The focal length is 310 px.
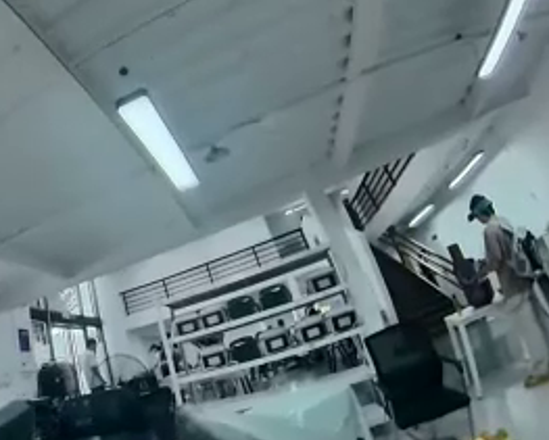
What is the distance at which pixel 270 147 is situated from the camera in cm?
333.2

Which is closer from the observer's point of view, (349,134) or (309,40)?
(309,40)

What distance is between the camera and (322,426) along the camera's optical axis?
209.8 cm

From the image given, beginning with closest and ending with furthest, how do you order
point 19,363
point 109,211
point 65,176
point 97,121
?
point 97,121, point 65,176, point 109,211, point 19,363

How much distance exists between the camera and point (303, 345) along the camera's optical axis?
3.150m

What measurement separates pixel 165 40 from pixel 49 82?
0.747 metres

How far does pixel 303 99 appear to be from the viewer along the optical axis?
288.8 centimetres

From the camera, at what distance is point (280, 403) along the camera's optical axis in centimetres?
242.2

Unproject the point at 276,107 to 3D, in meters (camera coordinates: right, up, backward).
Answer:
(0.061, 0.948, -2.831)

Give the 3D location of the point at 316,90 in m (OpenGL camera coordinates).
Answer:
(0.407, 1.085, -2.882)

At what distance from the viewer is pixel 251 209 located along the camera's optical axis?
3.985 m

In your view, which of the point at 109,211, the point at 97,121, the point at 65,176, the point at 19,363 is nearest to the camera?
the point at 97,121

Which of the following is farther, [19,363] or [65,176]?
[19,363]

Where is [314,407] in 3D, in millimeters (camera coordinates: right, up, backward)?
(366, -1242, -2129)

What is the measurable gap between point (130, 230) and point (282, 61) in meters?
2.469

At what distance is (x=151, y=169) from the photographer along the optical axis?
2.531 m

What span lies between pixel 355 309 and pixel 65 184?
2.961 metres

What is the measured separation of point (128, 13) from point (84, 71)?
1.439ft

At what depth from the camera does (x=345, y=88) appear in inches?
118.80

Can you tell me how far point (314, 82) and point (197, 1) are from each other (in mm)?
1333

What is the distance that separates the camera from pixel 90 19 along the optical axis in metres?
1.349

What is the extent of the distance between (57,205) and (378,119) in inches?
137.06
